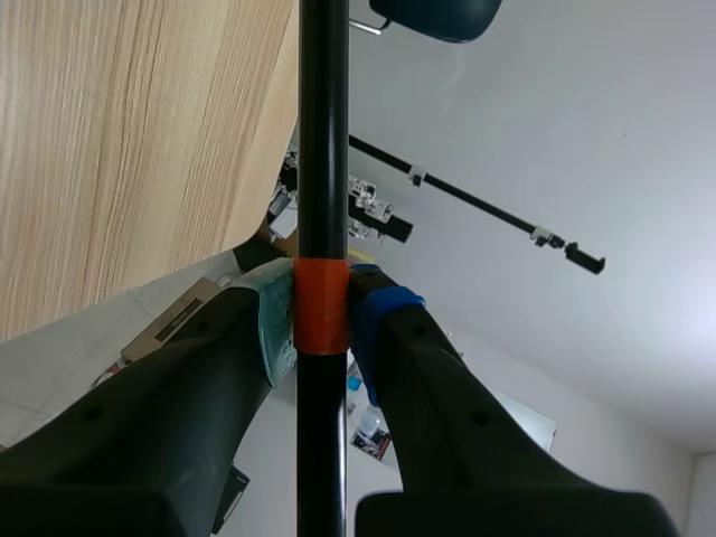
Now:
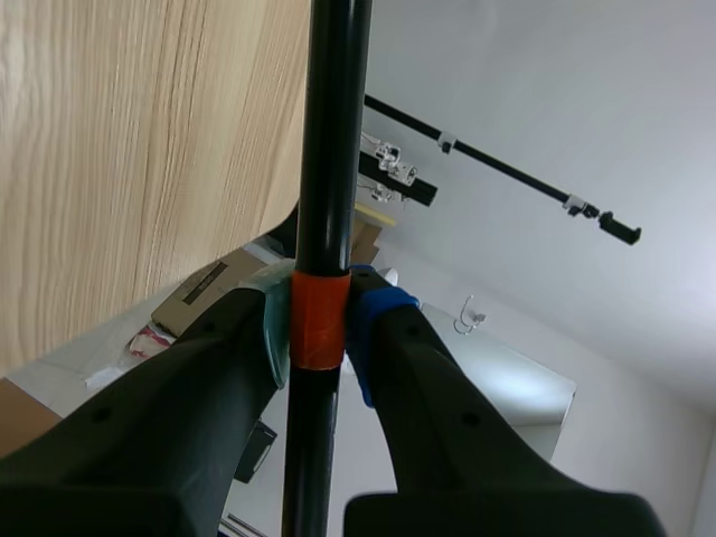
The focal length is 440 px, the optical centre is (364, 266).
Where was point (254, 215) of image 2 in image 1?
[216, 228]
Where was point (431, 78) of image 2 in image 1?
[405, 120]
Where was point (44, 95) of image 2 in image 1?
out of view
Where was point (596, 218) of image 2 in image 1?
[562, 249]
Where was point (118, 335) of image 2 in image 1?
[83, 373]
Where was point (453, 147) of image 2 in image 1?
[423, 179]
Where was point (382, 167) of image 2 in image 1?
[358, 204]
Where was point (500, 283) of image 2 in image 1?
[477, 320]
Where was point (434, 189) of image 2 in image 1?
[410, 226]
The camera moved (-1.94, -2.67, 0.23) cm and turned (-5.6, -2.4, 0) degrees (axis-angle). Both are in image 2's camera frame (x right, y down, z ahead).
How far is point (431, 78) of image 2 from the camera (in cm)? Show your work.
Same point in image 1: (405, 120)
Lens distortion: small
Corrected for the turn = (405, 120) rotated by (5.6, 2.4, 0) degrees = (426, 70)
Disparity in y = 70 - 78 = -8 px, too small to triangulate
Depth by eye: about 145.4 cm
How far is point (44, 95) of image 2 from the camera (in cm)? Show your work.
Same point in image 1: out of view, so can't triangulate
Depth by eye: about 17.7 cm
